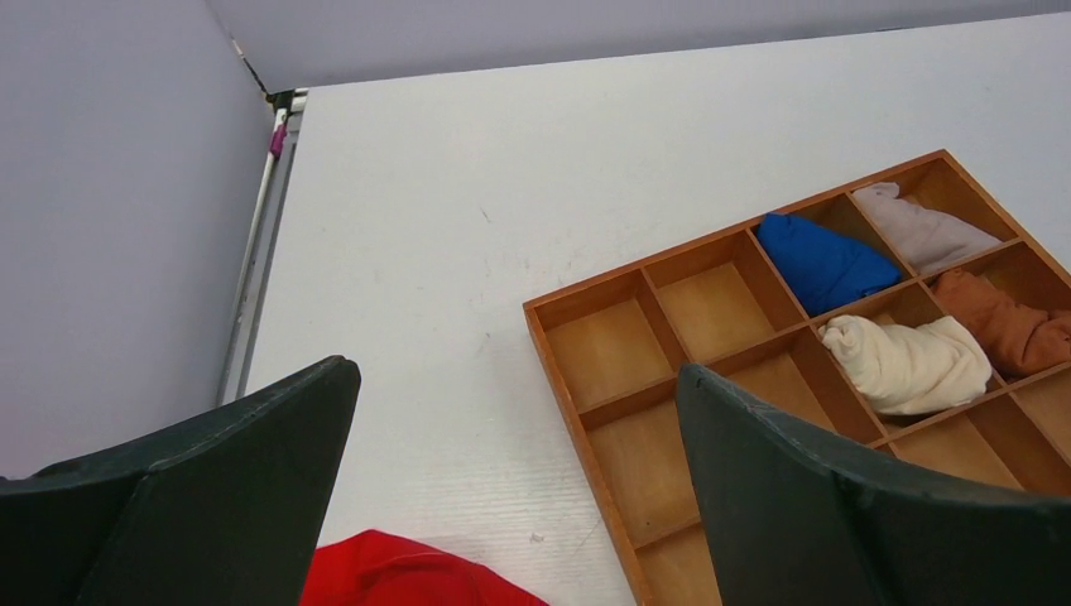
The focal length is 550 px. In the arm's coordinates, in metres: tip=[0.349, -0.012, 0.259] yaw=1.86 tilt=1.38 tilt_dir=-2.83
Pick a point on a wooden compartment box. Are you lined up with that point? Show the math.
Wooden compartment box: pixel (697, 306)
Spot straight below the gripper: (557, 512)
Offset right in the picture ≈ 0.110 m
Offset up in the picture ≈ 0.150 m
Picture right, in the arm's axes = (cos(yaw), sin(yaw)) = (cos(1.86), sin(1.86)) = (-0.285, 0.958)
Picture up, in the arm's axes = (-sin(yaw), cos(yaw)) = (-0.958, -0.285)
Move = offset right × picture right + offset up × picture up = 0.110 × (-0.285, 0.958) + 0.150 × (-0.958, -0.285) = (-0.175, 0.063) m
New position = tip + move = (0.349, -0.012) + (-0.175, 0.063) = (0.174, 0.051) m
Distance to move = √((-0.175)² + 0.063²) = 0.186 m
Lined up (within 0.02 m)? 0.186 ≥ 0.02, so no
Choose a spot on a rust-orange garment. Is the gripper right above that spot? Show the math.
Rust-orange garment: pixel (1021, 333)
Spot straight below the gripper: (557, 512)
Offset right in the picture ≈ 0.304 m
Offset up in the picture ≈ 0.102 m
Picture right, in the arm's axes = (cos(yaw), sin(yaw)) = (cos(1.86), sin(1.86)) = (-0.285, 0.958)
Picture up, in the arm's axes = (-sin(yaw), cos(yaw)) = (-0.958, -0.285)
Move = offset right × picture right + offset up × picture up = 0.304 × (-0.285, 0.958) + 0.102 × (-0.958, -0.285) = (-0.184, 0.262) m
New position = tip + move = (0.349, -0.012) + (-0.184, 0.262) = (0.165, 0.250) m
Distance to move = √((-0.184)² + 0.262²) = 0.320 m
Lined up (within 0.02 m)? 0.320 ≥ 0.02, so no
